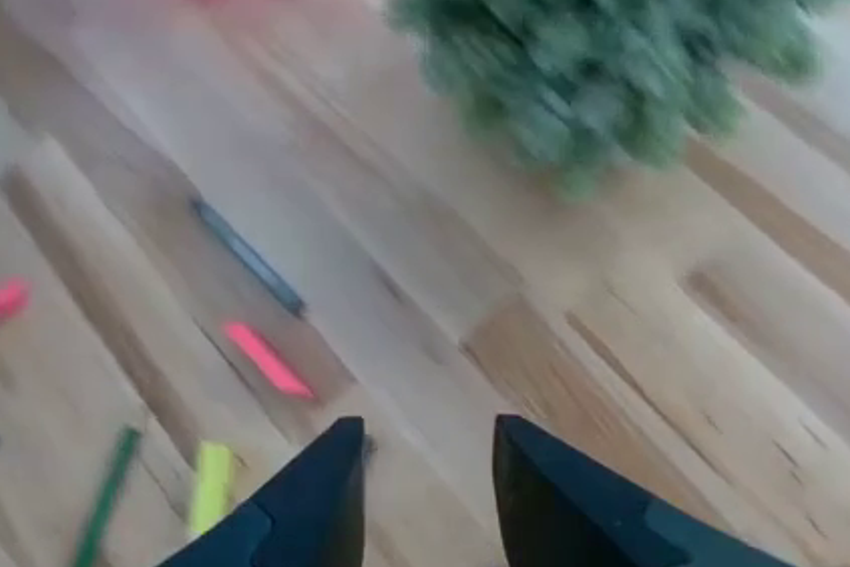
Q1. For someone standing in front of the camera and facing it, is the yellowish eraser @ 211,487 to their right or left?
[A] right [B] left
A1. A

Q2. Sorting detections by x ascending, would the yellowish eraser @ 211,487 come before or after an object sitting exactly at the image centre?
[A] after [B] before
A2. B

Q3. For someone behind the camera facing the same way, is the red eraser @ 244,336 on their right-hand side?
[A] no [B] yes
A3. A

